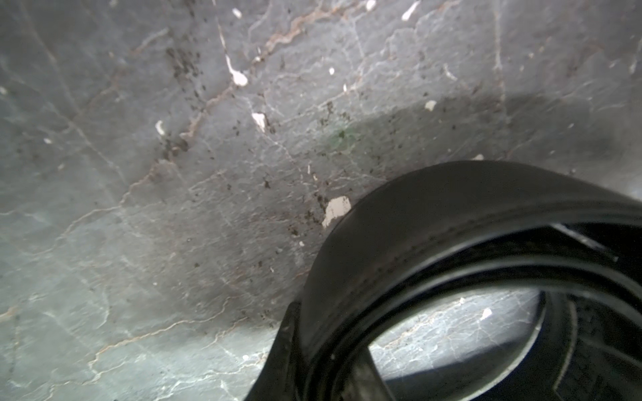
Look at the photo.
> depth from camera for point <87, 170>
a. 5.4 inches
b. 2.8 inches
b
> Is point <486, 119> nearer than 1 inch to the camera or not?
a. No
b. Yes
a
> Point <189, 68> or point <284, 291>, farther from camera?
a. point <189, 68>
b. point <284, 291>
b
